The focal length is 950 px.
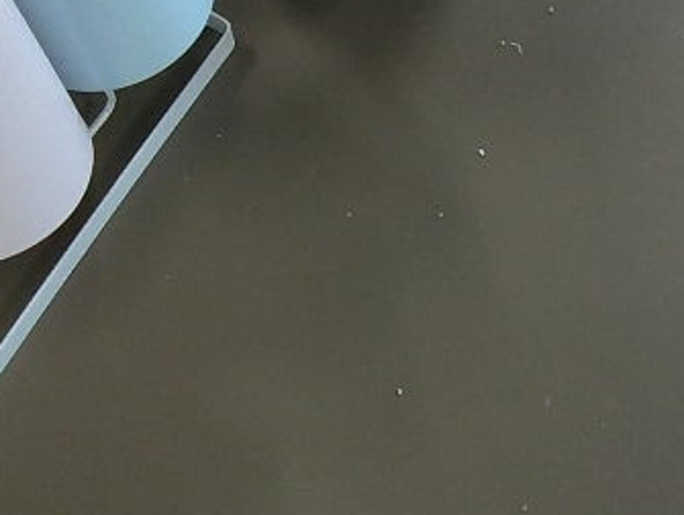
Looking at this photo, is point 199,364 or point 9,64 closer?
point 9,64

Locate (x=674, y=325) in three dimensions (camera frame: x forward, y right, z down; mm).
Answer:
(389, 138, 29)

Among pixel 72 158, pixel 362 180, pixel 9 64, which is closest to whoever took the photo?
pixel 9 64

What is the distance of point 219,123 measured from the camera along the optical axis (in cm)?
41.7

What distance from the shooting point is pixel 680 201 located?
1.329ft

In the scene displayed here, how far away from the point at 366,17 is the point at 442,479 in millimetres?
207

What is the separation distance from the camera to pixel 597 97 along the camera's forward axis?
0.420 metres

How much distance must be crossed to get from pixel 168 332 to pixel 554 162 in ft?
0.588

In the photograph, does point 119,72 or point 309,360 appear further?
point 309,360

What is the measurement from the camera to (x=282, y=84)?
0.423 m

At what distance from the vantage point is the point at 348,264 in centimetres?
39.8

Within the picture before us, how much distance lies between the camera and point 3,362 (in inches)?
15.22

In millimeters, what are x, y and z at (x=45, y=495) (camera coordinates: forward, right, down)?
(374, -113, 91)

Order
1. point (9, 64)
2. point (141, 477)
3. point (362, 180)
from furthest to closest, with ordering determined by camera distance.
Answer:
point (362, 180) > point (141, 477) > point (9, 64)

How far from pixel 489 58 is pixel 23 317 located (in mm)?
228

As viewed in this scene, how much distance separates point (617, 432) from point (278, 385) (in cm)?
13.7

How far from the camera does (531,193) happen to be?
1.335ft

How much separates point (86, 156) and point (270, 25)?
0.463 ft

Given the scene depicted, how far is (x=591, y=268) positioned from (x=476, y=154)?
70mm

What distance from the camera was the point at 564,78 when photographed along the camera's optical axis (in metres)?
0.423

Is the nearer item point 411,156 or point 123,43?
point 123,43

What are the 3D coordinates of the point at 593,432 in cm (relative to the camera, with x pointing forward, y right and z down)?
(37.7, 10.0, 7.0)

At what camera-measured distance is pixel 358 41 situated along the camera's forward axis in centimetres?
42.8
